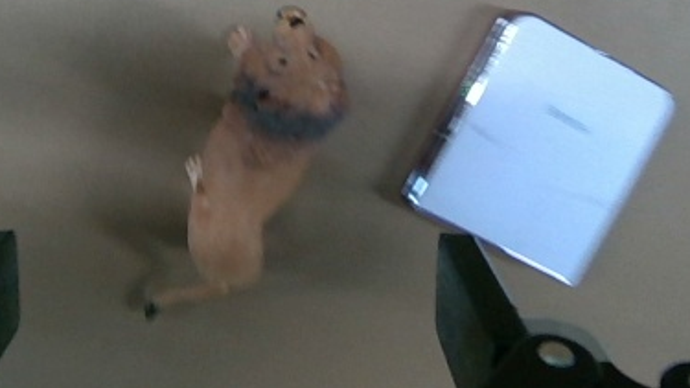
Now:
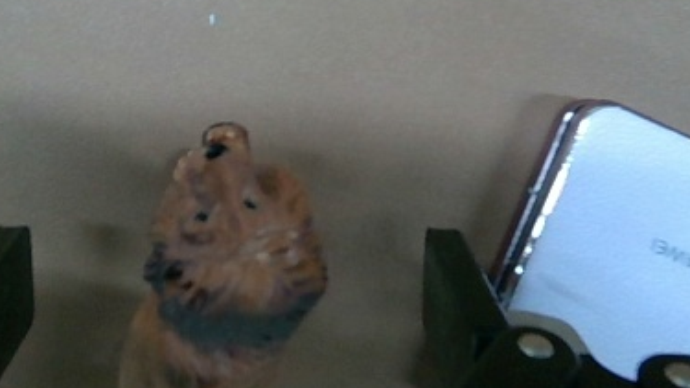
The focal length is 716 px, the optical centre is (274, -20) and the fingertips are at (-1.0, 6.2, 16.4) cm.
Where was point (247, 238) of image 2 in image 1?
[312, 74]
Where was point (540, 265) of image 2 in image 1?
[472, 118]
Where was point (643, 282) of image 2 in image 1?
[538, 133]
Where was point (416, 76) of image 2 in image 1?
out of view
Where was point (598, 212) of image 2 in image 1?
[515, 86]
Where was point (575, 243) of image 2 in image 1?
[497, 106]
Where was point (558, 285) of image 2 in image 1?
[481, 131]
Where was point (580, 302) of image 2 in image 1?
[494, 142]
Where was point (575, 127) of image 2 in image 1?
[505, 29]
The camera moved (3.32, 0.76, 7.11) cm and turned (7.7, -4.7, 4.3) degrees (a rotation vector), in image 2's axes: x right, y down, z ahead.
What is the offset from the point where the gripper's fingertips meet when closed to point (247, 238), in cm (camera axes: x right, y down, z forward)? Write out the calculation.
In image 1: (312, 74)
Lens distortion: small
Corrected for the turn = (312, 74) rotated by (-7.7, 4.7, -4.3) degrees = (384, 170)
Shift in x = 384 − 247 = 137 px
Pixels from centre = 384 − 274 = 110 px
Depth = (focal length × move right − pixels from centre × move ahead) ÷ shift = (716 × 3.32 − 110 × 7.11) ÷ 137 = (2377.12 − 782.1) ÷ 137 = 1595.02 ÷ 137 = 11.6 cm
Right of the camera = (x − centre x) × depth ÷ focal length = (247 − 274) × 11.6 ÷ 716 = -0.4 cm
Down from the camera = (y − centre y) × depth ÷ focal length = (238 − (-20)) × 11.6 ÷ 716 = 4.2 cm
Offset = (right, down, depth) − fingertips = (-0.4, 4.2, 11.6) − (-1.0, 6.2, 16.4) = (0.6, -2.0, -4.8) cm
Between the fingers? no
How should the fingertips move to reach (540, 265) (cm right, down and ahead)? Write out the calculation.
In image 1: (472, 118)
Lens distortion: small
Corrected for the turn = (472, 118) rotated by (-7.7, 4.7, -4.3) degrees = (559, 208)
Shift in y = 208 − 265 = -57 px
Pixels from centre = 208 − (-20) = 228 px
Depth = (focal length × move down − pixels from centre × move ahead) ÷ shift = (716 × 0.76 − 228 × 7.11) ÷ (-57) = (544.16 − 1621.08) ÷ (-57) = -1076.92 ÷ (-57) = 18.9 cm
Right of the camera = (x − centre x) × depth ÷ focal length = (540 − 274) × 18.9 ÷ 716 = 7.0 cm
Down from the camera = (y − centre y) × depth ÷ focal length = (265 − (-20)) × 18.9 ÷ 716 = 7.5 cm
Offset = (right, down, depth) − fingertips = (7.0, 7.5, 18.9) − (-1.0, 6.2, 16.4) = (8.0, 1.3, 2.5) cm
Between the fingers? no
